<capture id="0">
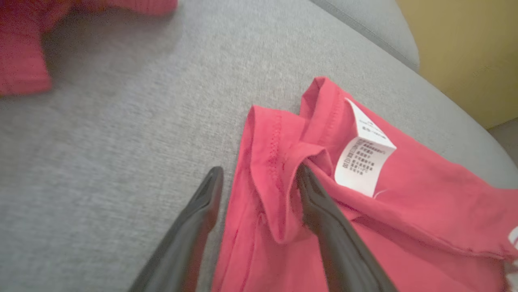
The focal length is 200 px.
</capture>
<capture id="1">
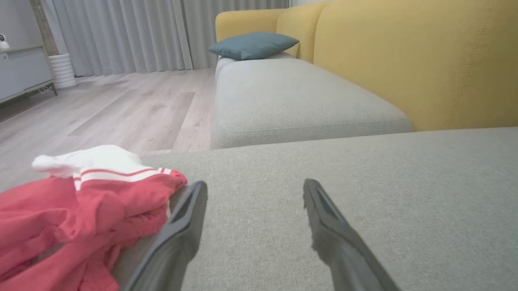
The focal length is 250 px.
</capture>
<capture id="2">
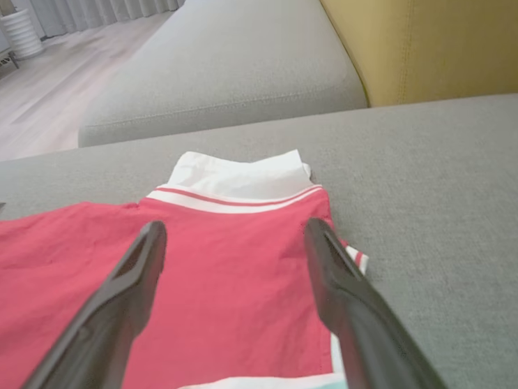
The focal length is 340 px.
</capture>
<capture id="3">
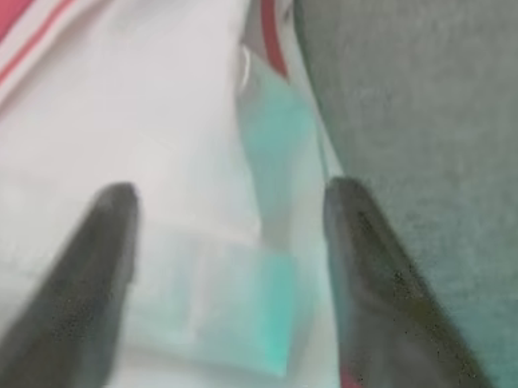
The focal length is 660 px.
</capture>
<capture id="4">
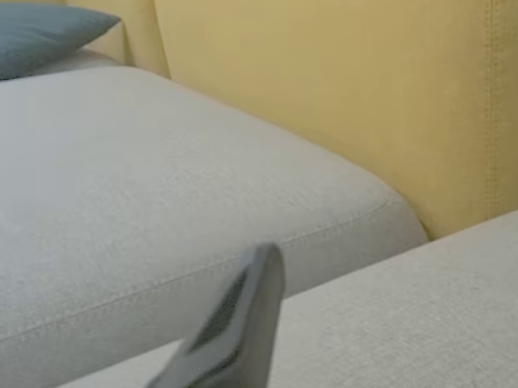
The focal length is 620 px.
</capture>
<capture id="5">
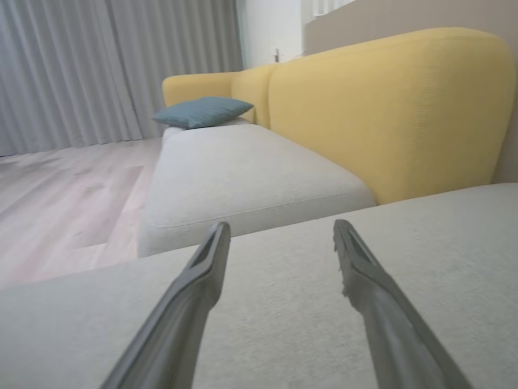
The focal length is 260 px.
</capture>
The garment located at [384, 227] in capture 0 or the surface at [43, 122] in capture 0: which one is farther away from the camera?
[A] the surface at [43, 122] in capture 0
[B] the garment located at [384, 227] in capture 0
B
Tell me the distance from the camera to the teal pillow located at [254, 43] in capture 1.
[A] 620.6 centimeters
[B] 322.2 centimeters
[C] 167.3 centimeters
C
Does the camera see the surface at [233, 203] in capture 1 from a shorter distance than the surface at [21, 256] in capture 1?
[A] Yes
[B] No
B
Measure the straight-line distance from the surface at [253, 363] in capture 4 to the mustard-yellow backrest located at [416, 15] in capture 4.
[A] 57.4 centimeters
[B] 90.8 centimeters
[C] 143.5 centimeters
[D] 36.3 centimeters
A
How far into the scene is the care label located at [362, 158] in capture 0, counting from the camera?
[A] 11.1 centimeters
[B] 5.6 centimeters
A
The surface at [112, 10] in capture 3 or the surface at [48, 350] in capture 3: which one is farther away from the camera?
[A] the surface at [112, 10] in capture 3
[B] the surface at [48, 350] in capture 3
A
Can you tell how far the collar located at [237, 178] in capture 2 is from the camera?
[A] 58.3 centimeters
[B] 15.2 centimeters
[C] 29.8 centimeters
C
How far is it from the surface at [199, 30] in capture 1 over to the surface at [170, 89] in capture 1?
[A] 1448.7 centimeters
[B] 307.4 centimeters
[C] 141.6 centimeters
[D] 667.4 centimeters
C
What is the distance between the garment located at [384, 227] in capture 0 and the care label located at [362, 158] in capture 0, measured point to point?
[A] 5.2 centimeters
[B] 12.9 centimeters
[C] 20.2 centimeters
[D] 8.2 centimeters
A
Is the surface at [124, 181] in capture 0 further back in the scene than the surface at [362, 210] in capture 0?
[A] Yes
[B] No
B
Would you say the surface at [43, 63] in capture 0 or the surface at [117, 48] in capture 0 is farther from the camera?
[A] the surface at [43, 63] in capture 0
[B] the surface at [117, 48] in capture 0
B
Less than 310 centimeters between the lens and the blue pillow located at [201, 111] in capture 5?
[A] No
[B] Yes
B
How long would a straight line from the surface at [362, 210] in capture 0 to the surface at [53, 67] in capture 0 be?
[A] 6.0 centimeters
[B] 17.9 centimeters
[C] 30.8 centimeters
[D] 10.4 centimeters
B
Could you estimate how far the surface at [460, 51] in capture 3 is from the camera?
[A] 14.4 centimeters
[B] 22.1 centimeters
A
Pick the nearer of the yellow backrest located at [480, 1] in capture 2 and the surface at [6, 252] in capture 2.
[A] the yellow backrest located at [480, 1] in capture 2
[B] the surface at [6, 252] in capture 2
B
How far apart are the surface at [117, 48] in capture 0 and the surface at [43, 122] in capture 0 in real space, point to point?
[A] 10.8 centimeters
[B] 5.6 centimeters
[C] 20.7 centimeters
B
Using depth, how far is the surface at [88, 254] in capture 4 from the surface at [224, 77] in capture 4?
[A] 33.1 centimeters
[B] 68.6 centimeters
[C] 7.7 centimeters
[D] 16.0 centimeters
B
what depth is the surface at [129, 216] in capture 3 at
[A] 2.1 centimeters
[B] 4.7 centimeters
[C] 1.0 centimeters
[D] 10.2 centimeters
D
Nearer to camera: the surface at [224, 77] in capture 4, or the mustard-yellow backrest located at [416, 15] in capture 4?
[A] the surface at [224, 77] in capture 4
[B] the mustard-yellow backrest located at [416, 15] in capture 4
B
